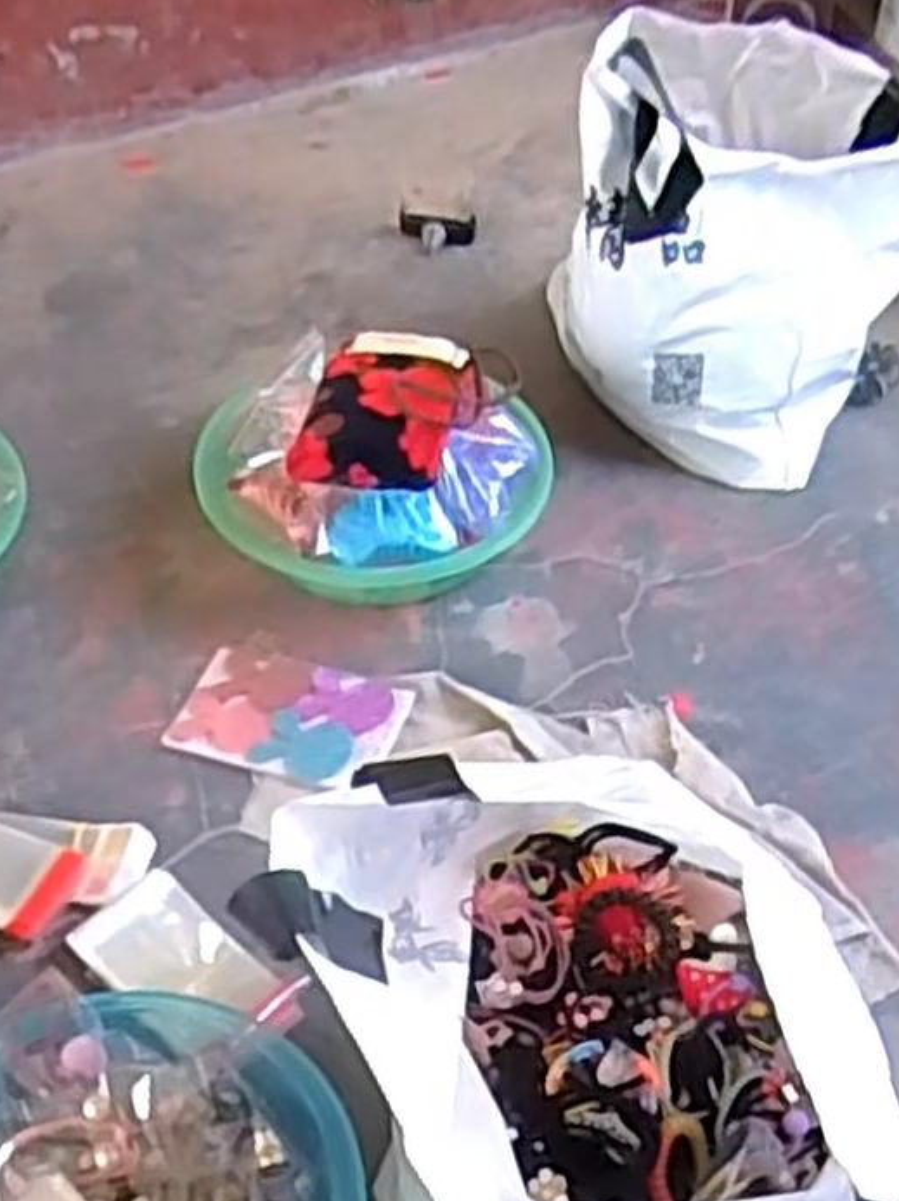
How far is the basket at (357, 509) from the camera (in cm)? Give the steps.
Edges: (191, 468), (556, 468)
Real size ≈ 25.1 cm
Size in pixels = 556 - 191 = 365 px
Focal length ≈ 1370 px
Depth = focal length * real size / size in pixels = 1370 * 25.1 / 365 = 94.2 cm
